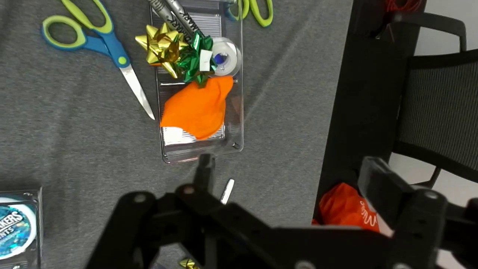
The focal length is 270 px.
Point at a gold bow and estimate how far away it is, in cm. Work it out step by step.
Position in the image: (163, 43)
Endpoints: (152, 65), (173, 30)
Span in the image = sqrt((173 - 152)**2 + (65 - 30)**2) = 41 px
True span ~ 5.2 cm
Distance = focal length * true span / span in the image = 270 * 5.2 / 41 = 34.2 cm
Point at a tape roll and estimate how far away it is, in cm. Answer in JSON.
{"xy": [226, 52], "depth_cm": 38.6}
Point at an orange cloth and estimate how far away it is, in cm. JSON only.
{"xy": [195, 107], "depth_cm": 37.6}
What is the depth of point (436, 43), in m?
1.441
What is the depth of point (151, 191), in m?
0.447
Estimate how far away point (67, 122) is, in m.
0.375
